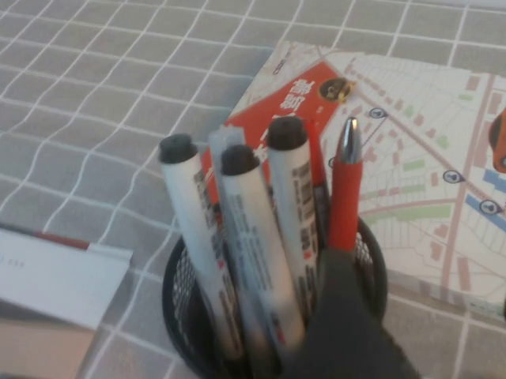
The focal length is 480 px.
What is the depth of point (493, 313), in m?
0.256
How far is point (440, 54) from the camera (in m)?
0.395
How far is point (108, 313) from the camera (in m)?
0.309
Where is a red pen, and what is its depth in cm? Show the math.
Location: (344, 197)
Opposite edges: (332, 184), (359, 185)
Apparent size = sqrt((359 - 332)^2 + (185 - 184)^2) = 27 px
True size ≈ 1.1 cm
Distance from the camera = focal length * true size / apparent size = 480 * 1.1 / 27 = 19.6 cm
